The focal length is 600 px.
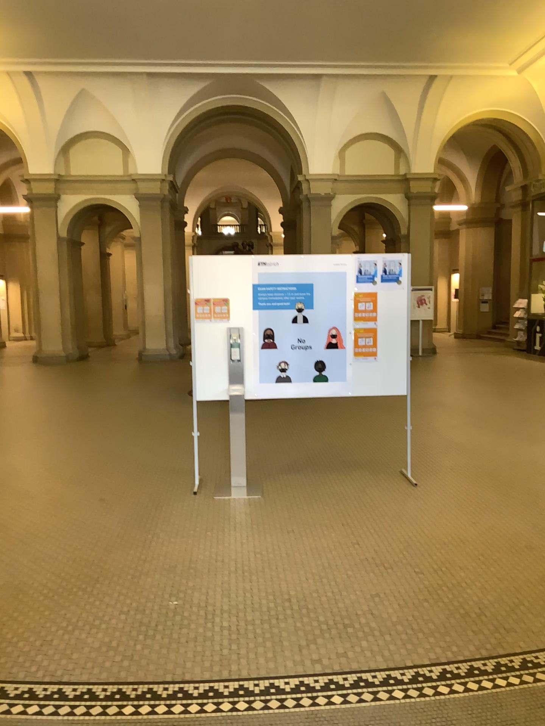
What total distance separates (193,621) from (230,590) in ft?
1.13

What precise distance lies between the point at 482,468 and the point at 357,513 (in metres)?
1.34

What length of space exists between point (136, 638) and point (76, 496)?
2.05 metres

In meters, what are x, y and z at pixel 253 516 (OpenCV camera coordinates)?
(-0.13, 1.15, 4.30)

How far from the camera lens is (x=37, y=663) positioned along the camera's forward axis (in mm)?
2600

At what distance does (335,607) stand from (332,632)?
232mm

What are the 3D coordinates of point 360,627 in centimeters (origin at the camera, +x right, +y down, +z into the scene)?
(42, 129, 285)

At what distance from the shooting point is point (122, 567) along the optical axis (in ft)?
11.5

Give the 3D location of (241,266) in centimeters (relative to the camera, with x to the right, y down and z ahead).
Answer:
(-25, -73, 495)

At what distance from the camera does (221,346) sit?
4.96 meters

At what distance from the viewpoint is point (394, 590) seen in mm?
3201

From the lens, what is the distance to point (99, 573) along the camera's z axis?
11.3 ft

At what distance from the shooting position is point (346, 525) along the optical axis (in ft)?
13.5

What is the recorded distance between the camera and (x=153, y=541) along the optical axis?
3861mm

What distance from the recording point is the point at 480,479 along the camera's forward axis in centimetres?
478

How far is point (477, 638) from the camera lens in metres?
2.74
